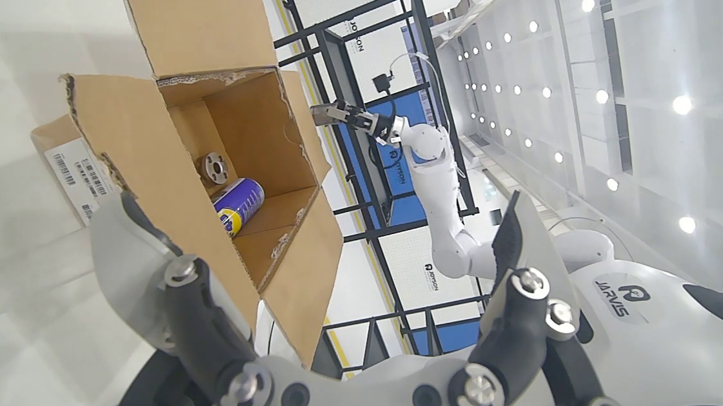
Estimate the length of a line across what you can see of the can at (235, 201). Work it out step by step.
Real size ≈ 5.6 cm
Edges: (226, 192), (251, 217)
Size in pixels = √((251 − 226)² + (217 − 192)²) = 35 px
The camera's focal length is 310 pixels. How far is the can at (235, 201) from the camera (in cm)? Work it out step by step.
Distance = focal length × real size ÷ size in pixels = 310 × 5.6 ÷ 35 = 49.6 cm
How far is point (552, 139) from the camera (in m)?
5.356
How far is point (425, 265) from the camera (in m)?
3.578
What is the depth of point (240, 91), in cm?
54.3
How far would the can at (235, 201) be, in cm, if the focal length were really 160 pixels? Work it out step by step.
Distance = focal length × real size ÷ size in pixels = 160 × 5.6 ÷ 35 = 25.6 cm
